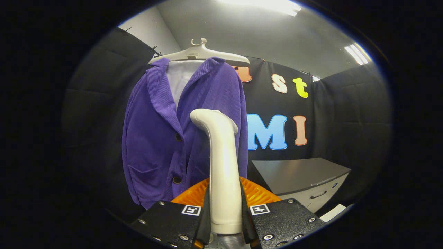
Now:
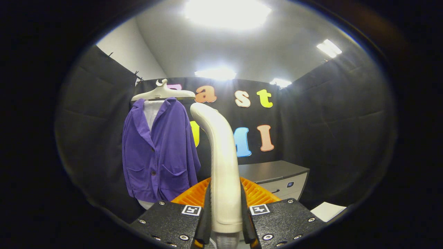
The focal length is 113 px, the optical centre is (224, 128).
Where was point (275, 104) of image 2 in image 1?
[310, 95]
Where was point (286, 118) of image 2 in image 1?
[320, 112]
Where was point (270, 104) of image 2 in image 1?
[306, 94]
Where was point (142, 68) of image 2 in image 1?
[160, 43]
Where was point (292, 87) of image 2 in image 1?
[327, 81]
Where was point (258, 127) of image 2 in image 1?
[294, 117]
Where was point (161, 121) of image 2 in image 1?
[200, 88]
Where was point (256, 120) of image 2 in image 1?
[292, 109]
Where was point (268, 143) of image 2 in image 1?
[302, 137]
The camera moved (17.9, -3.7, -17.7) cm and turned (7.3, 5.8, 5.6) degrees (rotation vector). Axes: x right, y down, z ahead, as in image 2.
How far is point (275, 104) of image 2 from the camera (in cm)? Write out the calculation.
Same point in image 1: (310, 95)
Lens distortion: too large to triangulate
Depth: about 122.6 cm
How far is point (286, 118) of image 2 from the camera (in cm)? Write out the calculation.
Same point in image 1: (320, 112)
Lens distortion: too large to triangulate
Depth: about 113.6 cm
